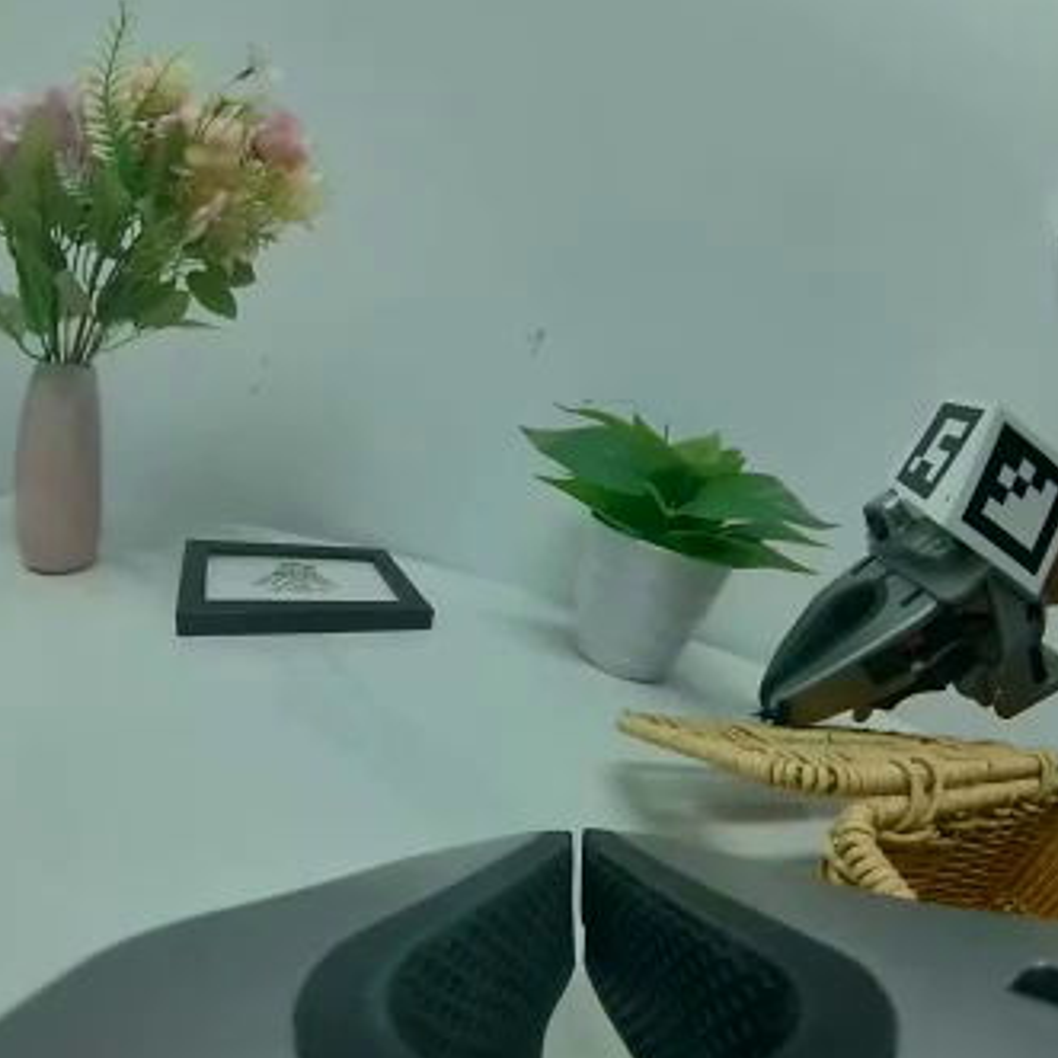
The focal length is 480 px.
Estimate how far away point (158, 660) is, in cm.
20.3
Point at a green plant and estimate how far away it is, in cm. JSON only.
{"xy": [688, 500], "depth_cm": 29.4}
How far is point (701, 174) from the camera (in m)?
0.335
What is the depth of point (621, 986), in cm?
8.7
